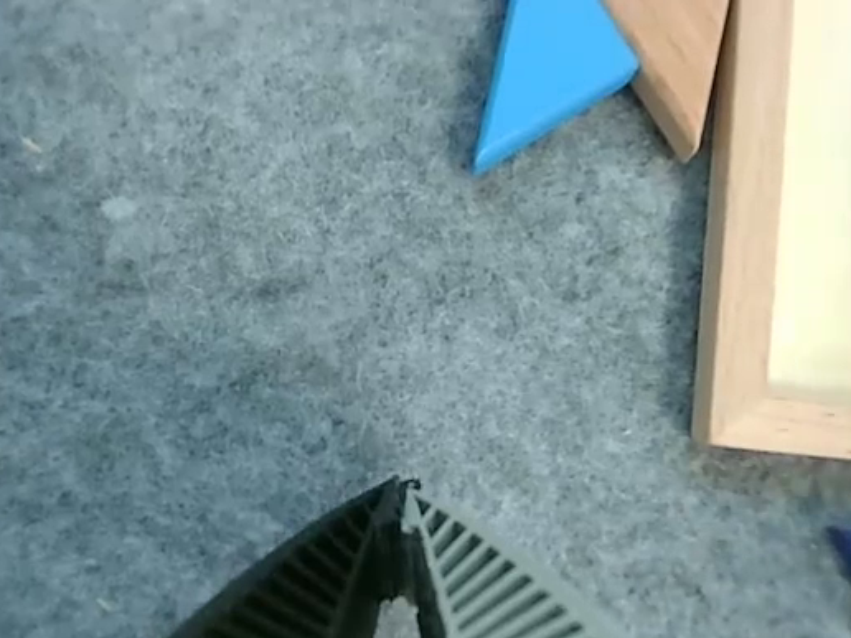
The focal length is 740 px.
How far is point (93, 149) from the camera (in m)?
0.135
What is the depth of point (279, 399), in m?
0.135
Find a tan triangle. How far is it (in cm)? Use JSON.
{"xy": [673, 33], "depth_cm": 13.1}
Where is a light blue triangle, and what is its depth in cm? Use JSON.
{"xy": [566, 56], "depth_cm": 13.0}
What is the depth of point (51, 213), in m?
0.134
